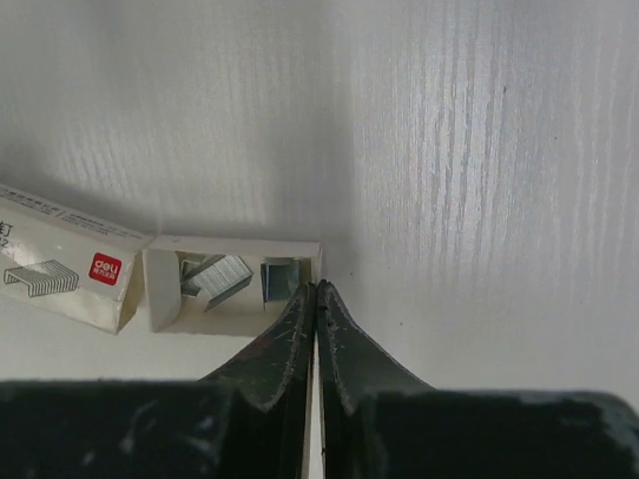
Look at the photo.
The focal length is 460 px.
**Question:** Find the depth of pixel (487, 24).
**Answer:** 12.4 cm

**Question:** What's the depth to pixel (367, 11)?
**Answer:** 12.5 cm

**Question:** How far does pixel (402, 105) lie from the point of view of this shot?
**Answer:** 13.3 cm

**Question:** Checking: how far is pixel (462, 342) from my camera right now?
**Answer:** 16.2 cm

